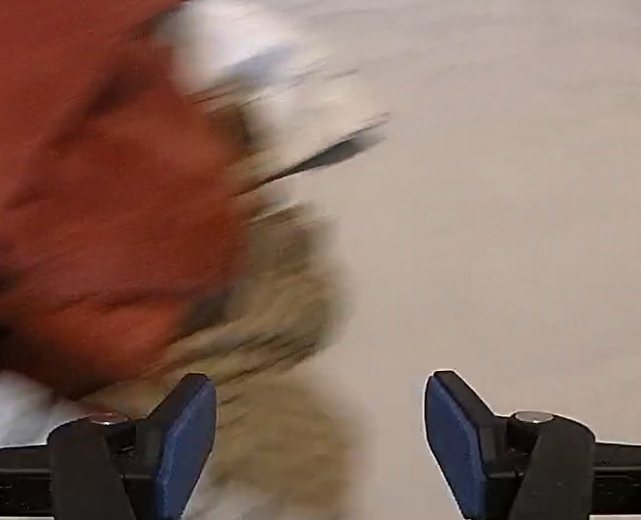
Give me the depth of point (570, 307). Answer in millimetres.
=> The depth is 426mm.
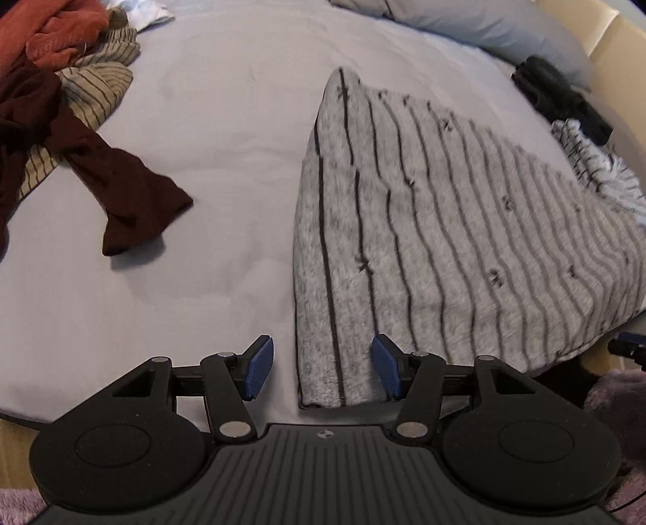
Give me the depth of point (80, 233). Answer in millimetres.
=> The depth is 184mm.
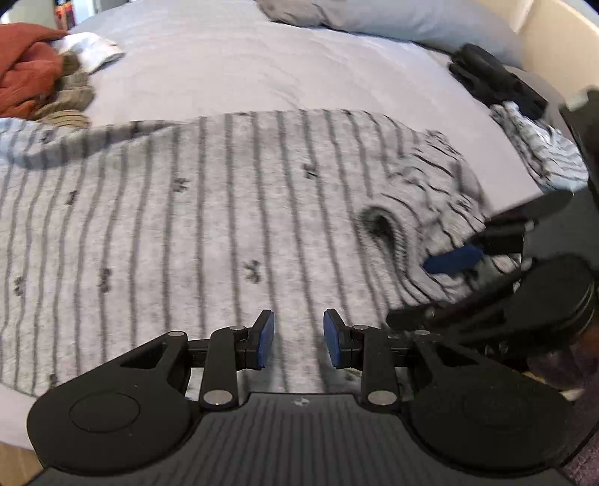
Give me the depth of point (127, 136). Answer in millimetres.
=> The depth is 221mm.
